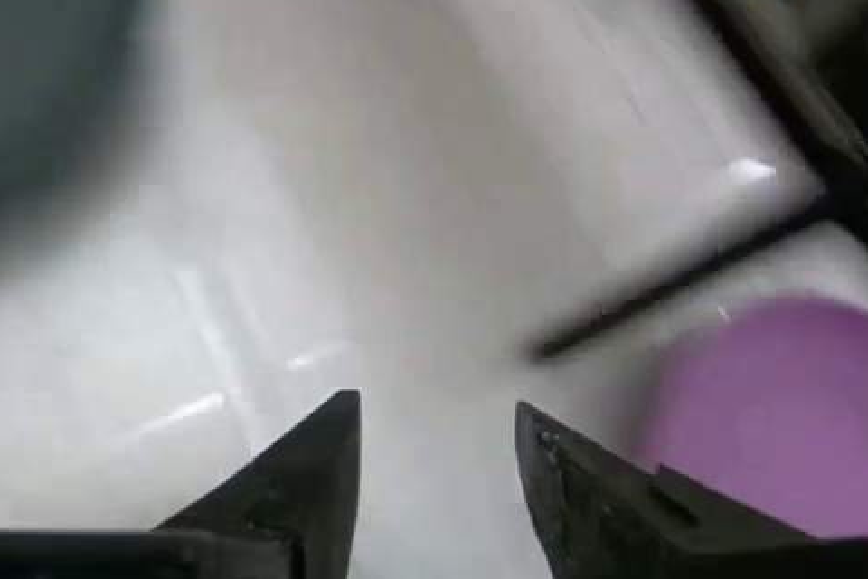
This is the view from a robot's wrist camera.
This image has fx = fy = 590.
Question: Do I correct left or right to get aligned with the purple plate at (778,415)?
Answer: right

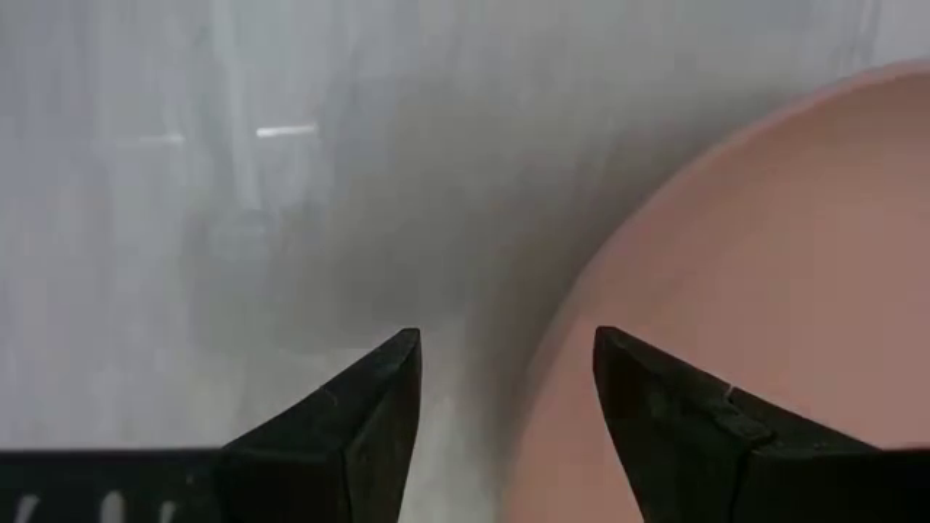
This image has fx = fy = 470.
Question: Do I correct left or right to get aligned with the plate at (756,276)?
Answer: right

